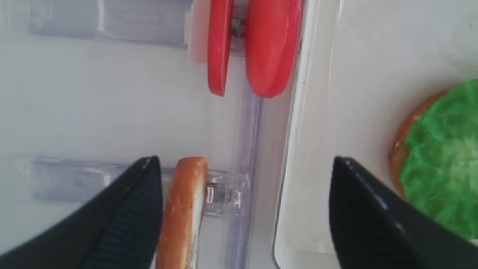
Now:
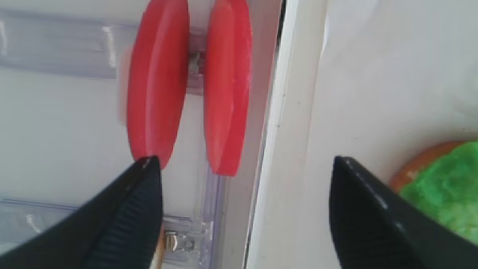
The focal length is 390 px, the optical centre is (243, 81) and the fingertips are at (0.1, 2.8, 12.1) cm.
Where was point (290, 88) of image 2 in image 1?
[314, 49]
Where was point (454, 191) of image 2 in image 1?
[453, 129]
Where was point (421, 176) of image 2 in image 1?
[425, 115]
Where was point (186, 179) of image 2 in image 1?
[225, 136]
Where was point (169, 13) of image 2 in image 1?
out of view
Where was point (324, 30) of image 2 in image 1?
out of view
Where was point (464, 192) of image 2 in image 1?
[461, 129]
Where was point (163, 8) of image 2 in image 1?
out of view
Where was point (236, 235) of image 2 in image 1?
[268, 186]
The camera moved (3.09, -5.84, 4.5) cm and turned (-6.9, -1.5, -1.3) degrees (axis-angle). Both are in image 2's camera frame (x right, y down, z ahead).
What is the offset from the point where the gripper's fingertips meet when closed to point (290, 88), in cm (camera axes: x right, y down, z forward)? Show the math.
Match in image 1: (314, 49)
Lens distortion: small
Without the rotation = (314, 49) rotated by (6.9, 1.5, 1.3) degrees = (327, 3)
Disparity in y = 3 − 88 = -85 px
Pixels from centre = 3 − 81 = -78 px
Depth = (focal length × move down − pixels from centre × move ahead) ÷ disparity = (390 × (-5.84) − (-78) × 4.5) ÷ (-85) = (-2277.6 − (-351)) ÷ (-85) = -1926.6 ÷ (-85) = 22.7 cm
Right of the camera = (x − centre x) × depth ÷ focal length = (290 − 243) × 22.7 ÷ 390 = 2.7 cm
Down from the camera = (y − centre y) × depth ÷ focal length = (88 − 81) × 22.7 ÷ 390 = 0.4 cm
From the fingertips = (right, down, depth) − fingertips = (2.7, 0.4, 22.7) − (0.1, 2.8, 12.1) = (2.6, -2.4, 10.6) cm
If I closed now, would that point be between the fingertips? no
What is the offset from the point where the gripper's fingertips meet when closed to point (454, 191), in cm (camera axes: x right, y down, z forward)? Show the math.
Match in image 1: (453, 129)
Lens distortion: small
Without the rotation = (453, 129) rotated by (6.9, 1.5, 1.3) degrees = (464, 87)
Disparity in y = 87 − 191 = -104 px
Pixels from centre = 87 − 81 = 6 px
Depth = (focal length × move down − pixels from centre × move ahead) ÷ disparity = (390 × (-5.84) − 6 × 4.5) ÷ (-104) = (-2277.6 − 27) ÷ (-104) = -2304.6 ÷ (-104) = 22.2 cm
Right of the camera = (x − centre x) × depth ÷ focal length = (454 − 243) × 22.2 ÷ 390 = 12.0 cm
Down from the camera = (y − centre y) × depth ÷ focal length = (191 − 81) × 22.2 ÷ 390 = 6.3 cm
From the fingertips = (right, down, depth) − fingertips = (12.0, 6.3, 22.2) − (0.1, 2.8, 12.1) = (11.9, 3.5, 10.1) cm
If I closed now, would that point be between the fingertips? no
